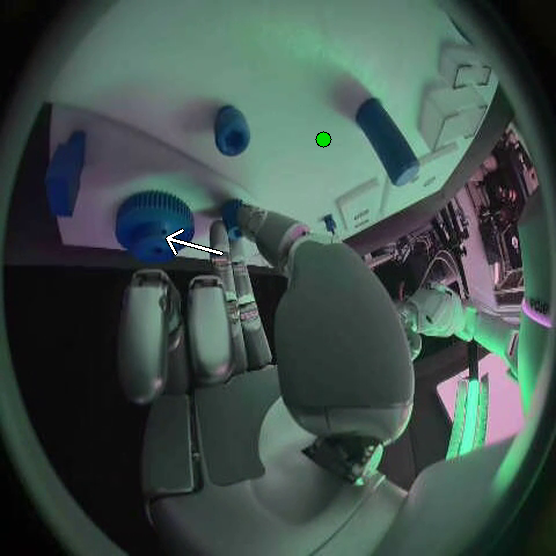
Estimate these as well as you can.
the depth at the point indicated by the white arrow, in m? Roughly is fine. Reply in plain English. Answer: In camera coordinates, the point indicated by the white arrow has a depth of 0.09 metres.
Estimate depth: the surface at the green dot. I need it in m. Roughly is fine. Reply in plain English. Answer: From the viewpoint of this photo, the surface at the green dot is 0.07 metres away.
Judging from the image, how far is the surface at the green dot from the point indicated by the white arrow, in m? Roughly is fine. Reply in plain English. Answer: The distance of the surface at the green dot from the point indicated by the white arrow is about 0.11 metres.
